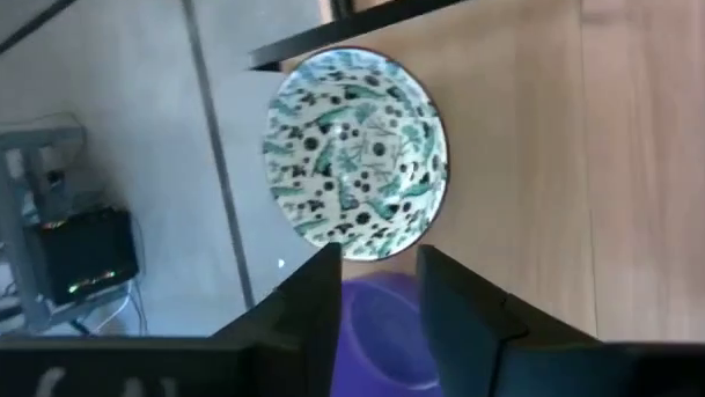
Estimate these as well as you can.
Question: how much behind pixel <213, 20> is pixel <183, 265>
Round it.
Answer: That's about 0.5m.

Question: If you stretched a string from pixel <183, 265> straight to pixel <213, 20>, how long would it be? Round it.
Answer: The distance is about 1.3m.

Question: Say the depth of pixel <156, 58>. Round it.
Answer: The camera is 1.8m from pixel <156, 58>.

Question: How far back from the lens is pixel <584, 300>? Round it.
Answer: Depth: 0.2m.

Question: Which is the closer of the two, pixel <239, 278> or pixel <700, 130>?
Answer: Pretty sure it's pixel <700, 130>.

